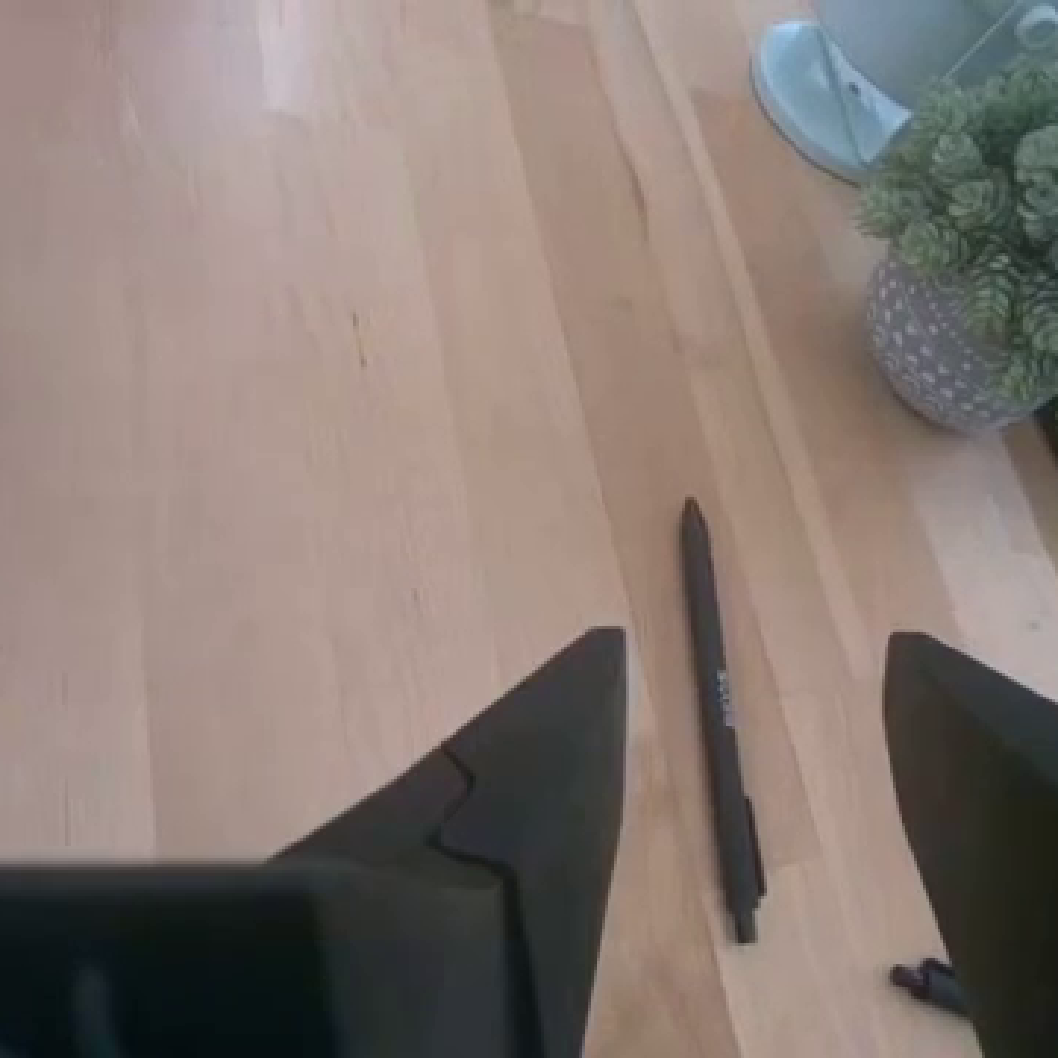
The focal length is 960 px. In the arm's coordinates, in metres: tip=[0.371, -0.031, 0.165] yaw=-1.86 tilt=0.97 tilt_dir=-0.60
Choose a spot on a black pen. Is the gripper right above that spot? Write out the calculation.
Black pen: pixel (724, 721)
Going straight down, the gripper lands at: (434, 916)
Gap right in the image ≈ 0.082 m
Gap up in the image ≈ 0.063 m
Image right, in the arm's axes = (cos(yaw), sin(yaw)) = (cos(-1.86), sin(-1.86)) = (-0.285, -0.958)
Image up, in the arm's axes = (-sin(yaw), cos(yaw)) = (0.958, -0.285)
Move = gap right × image right + gap up × image up = 0.082 × (-0.285, -0.958) + 0.063 × (0.958, -0.285) = (0.037, -0.097) m
Target = tip + move = (0.371, -0.031) + (0.037, -0.097) = (0.408, -0.128) m
Distance to move = √(0.037² + (-0.097)²) = 0.104 m
Lined up (within 0.02 m)? 0.104 ≥ 0.02, so no
